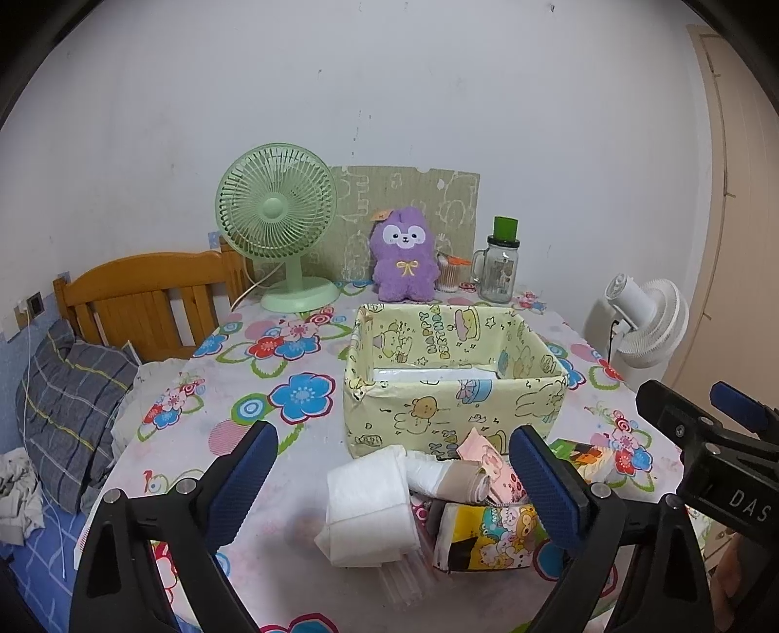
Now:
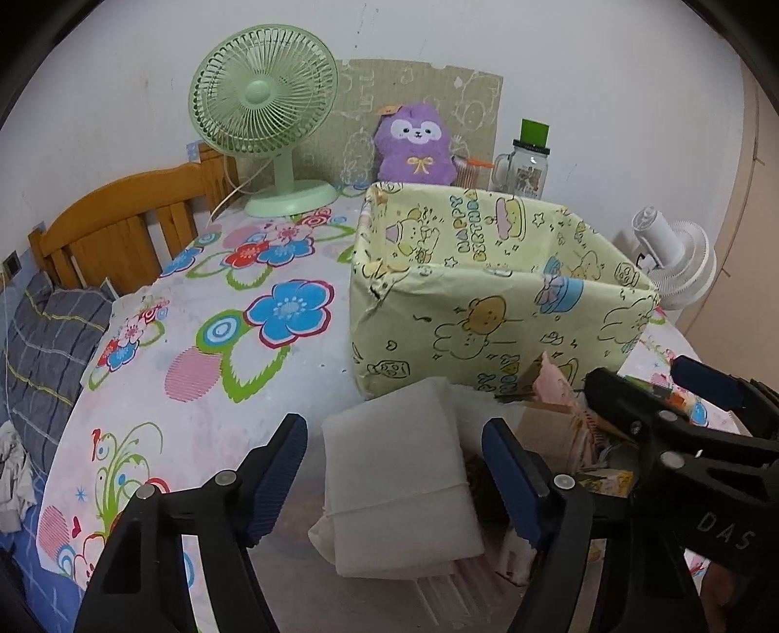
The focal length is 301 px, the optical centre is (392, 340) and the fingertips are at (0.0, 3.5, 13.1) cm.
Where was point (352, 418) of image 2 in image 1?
[344, 468]
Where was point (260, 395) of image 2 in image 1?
[283, 456]
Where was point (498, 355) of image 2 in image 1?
[439, 431]
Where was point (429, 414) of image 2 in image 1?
[388, 465]
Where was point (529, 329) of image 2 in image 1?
[457, 414]
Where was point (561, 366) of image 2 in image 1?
[490, 436]
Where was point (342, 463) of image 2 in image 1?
[337, 494]
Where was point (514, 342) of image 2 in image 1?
[448, 422]
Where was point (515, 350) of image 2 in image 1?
[451, 427]
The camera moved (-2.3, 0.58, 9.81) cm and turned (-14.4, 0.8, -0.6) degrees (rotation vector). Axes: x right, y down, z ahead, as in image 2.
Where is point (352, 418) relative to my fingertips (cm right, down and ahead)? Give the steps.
Match in image 1: (344, 468)
Lens distortion: too large to triangulate
Depth ≈ 14.3 cm
Right of the camera = (x − centre x) × depth / focal length = (352 − 392) × 14.3 / 301 = -1.9 cm
Down from the camera = (y − centre y) × depth / focal length = (418 − 340) × 14.3 / 301 = 3.7 cm
From the fingertips = (right, down, depth) − fingertips = (-1.9, 3.7, 14.3) − (0.0, 3.5, 13.1) = (-1.9, 0.2, 1.2) cm
Would the fingertips close on that exact spot? maybe
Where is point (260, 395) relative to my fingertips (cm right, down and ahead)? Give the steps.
Match in image 1: (283, 456)
Lens distortion: too large to triangulate
Depth ≈ 19.3 cm
Right of the camera ≈ -9.2 cm
Down from the camera ≈ 3.8 cm
From the fingertips = (right, down, depth) − fingertips = (-9.2, 3.8, 19.3) − (0.0, 3.5, 13.1) = (-9.2, 0.3, 6.2) cm
Would the fingertips close on that exact spot? no
